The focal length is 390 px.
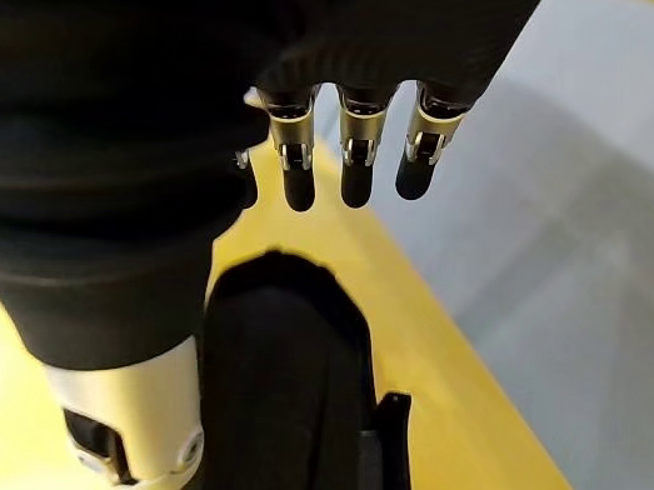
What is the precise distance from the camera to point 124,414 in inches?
2.85

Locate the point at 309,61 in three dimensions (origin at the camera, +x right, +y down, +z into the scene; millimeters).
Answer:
(-4, -37, 83)

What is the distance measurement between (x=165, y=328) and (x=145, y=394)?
0.61 inches

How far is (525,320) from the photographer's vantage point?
2.309 ft

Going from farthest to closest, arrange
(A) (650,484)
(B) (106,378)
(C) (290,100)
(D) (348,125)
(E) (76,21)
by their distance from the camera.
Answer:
(A) (650,484) > (D) (348,125) > (C) (290,100) > (B) (106,378) > (E) (76,21)

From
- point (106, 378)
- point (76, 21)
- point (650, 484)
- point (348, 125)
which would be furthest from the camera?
point (650, 484)

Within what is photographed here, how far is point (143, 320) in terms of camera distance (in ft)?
0.209

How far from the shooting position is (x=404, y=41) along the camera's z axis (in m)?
0.077

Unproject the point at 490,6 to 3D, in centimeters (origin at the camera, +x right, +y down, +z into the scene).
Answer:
(2.8, -4.1, 7.0)

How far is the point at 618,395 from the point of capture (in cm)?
59.2

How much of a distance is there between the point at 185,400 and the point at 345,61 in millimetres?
76

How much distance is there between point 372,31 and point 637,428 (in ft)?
2.456

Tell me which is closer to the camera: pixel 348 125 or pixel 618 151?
pixel 348 125

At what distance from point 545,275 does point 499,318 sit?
0.401 feet

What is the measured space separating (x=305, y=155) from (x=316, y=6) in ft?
0.339

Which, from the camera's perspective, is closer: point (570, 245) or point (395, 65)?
point (395, 65)

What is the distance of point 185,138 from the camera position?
0.055 metres

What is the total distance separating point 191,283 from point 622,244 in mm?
700

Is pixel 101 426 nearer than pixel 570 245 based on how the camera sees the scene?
Yes

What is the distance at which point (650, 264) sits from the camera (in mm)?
563

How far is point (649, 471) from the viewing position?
560 mm

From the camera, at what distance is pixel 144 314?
6.3 cm

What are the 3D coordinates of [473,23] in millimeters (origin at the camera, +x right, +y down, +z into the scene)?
(26, -40, 74)
